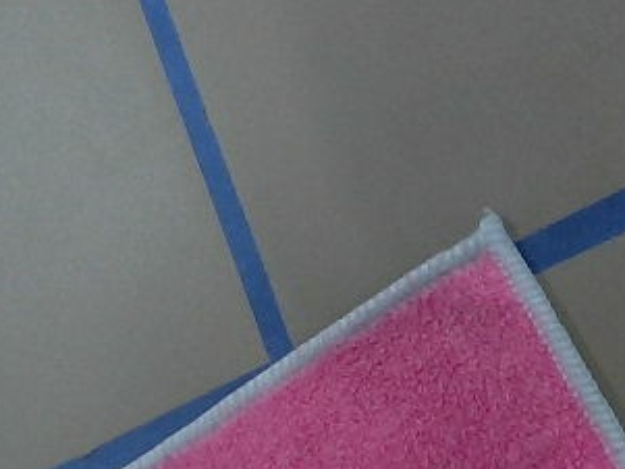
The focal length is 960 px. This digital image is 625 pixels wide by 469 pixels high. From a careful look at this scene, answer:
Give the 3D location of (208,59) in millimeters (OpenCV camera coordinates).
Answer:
(-33, -56, 312)

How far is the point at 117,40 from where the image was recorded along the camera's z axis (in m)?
0.337

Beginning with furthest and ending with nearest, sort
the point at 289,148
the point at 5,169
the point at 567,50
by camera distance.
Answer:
1. the point at 5,169
2. the point at 289,148
3. the point at 567,50

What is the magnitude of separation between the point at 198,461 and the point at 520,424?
0.374 ft

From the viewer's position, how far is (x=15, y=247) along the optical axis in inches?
14.57

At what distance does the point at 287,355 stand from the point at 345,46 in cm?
9.5

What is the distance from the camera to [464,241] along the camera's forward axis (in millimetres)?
255

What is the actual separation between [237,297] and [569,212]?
0.114 m

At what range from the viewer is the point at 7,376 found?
37.5 centimetres

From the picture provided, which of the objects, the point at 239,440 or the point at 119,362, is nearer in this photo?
the point at 239,440

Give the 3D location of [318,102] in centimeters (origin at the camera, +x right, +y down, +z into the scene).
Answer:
(0.2, -3.9, 28.6)

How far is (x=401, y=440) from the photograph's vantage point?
0.269 m

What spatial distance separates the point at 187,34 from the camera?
0.317 m

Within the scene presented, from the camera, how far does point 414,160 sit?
0.877 feet

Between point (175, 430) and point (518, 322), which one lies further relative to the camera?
point (175, 430)

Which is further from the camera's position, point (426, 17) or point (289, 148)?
point (289, 148)

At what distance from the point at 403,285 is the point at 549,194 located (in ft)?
0.161

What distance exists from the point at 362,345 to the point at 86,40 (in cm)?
15.3

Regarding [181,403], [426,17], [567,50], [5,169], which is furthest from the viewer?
[5,169]

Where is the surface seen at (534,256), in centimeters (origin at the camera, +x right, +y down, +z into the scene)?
(5.8, 0.6, 24.6)

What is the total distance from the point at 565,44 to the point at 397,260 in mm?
77

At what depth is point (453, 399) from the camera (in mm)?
258

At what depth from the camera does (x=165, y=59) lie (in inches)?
12.74
